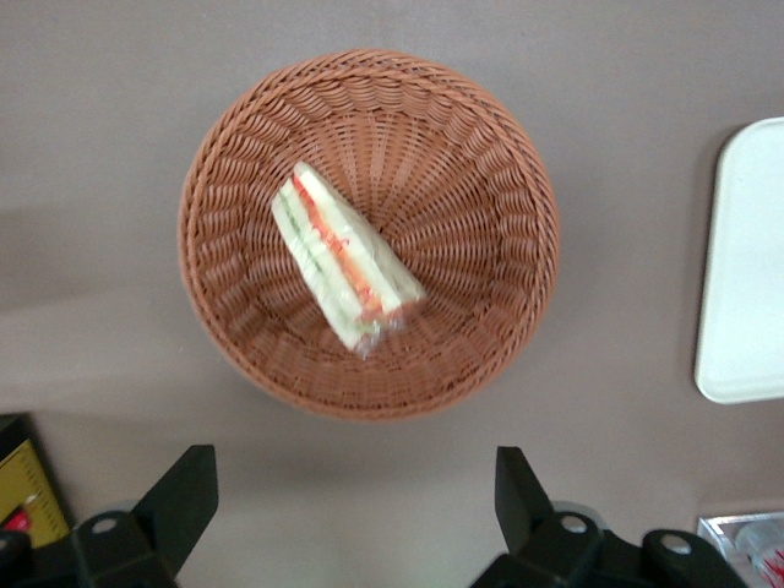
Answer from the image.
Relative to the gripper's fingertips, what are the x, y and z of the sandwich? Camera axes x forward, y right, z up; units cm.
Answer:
(15.8, -2.3, 7.9)
